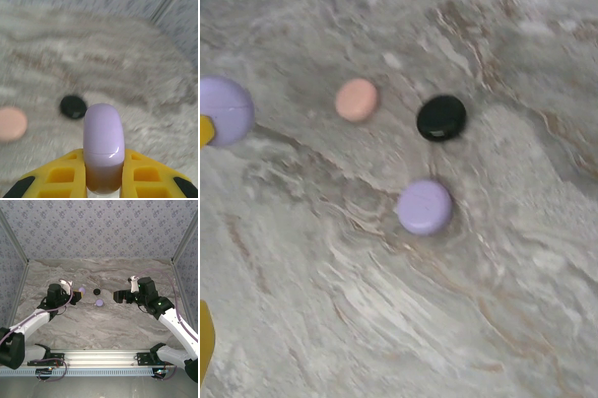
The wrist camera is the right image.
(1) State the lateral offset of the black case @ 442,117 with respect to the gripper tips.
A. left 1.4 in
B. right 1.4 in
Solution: B.
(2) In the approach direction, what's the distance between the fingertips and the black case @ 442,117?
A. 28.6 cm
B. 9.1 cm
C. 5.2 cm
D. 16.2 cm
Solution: A.
